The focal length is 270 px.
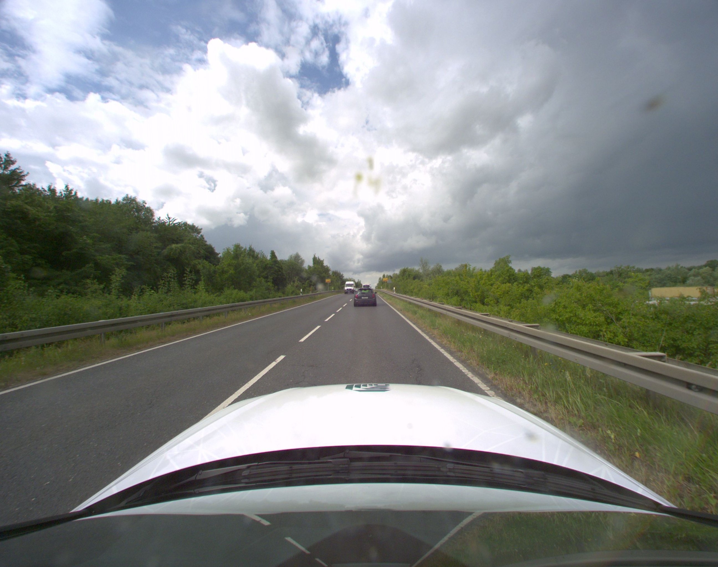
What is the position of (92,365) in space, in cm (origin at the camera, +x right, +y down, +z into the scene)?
(-543, 165, 536)

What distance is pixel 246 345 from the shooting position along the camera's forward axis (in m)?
7.05

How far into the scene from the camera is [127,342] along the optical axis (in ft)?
22.5

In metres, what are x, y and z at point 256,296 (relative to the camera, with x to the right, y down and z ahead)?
(-8.19, 1.13, 20.36)

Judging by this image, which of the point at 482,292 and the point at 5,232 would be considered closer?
the point at 482,292

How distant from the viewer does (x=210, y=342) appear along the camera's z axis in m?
7.59

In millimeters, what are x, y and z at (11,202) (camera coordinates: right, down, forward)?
(-23266, -5173, 17735)

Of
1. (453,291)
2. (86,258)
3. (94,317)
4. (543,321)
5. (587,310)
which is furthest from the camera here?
(86,258)

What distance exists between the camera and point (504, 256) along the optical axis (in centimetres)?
4937

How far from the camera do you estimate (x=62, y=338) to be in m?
5.65

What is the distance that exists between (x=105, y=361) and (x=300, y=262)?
68043 millimetres

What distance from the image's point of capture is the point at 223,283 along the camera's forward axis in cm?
2207

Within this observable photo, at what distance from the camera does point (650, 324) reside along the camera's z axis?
481cm

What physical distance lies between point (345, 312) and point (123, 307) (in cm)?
978

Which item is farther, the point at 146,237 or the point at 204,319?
the point at 146,237

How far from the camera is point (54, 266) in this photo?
19653 millimetres

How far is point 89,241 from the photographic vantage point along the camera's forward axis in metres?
21.9

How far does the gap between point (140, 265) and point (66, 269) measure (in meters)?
10.2

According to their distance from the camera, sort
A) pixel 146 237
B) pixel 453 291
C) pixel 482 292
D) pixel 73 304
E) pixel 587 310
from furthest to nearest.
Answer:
pixel 146 237 > pixel 453 291 > pixel 482 292 > pixel 73 304 > pixel 587 310

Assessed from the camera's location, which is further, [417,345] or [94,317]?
[94,317]

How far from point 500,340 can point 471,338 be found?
62 cm

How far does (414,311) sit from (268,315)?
793cm

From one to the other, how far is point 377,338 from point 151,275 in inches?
1277
